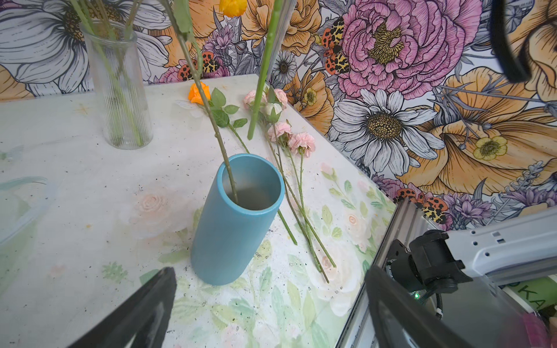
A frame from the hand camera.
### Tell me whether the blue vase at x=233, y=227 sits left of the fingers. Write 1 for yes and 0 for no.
1

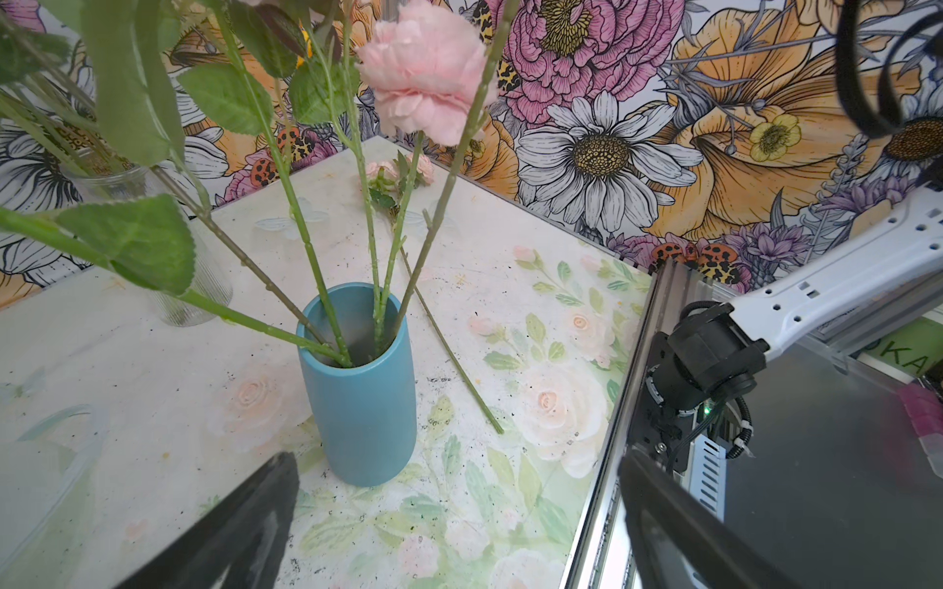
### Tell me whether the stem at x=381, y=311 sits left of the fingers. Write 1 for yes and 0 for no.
1

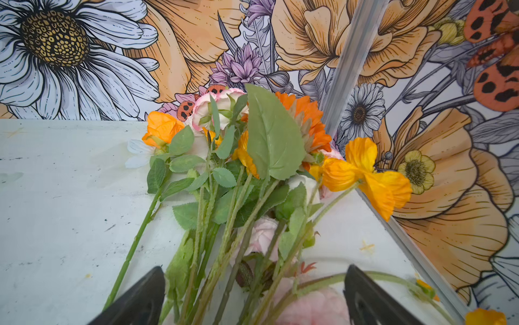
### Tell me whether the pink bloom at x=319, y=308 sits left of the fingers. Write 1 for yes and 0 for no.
0

